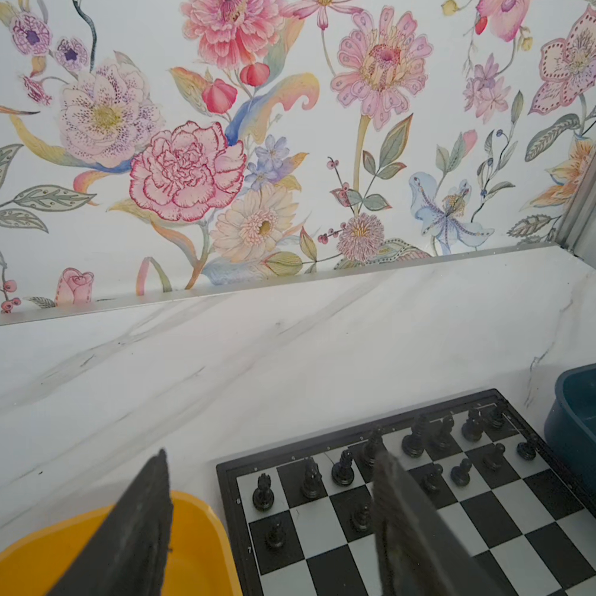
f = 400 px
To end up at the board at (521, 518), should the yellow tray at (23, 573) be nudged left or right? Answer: right
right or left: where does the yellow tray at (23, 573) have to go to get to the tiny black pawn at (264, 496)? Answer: right
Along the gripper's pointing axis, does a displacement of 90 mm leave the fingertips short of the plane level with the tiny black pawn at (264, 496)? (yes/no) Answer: yes
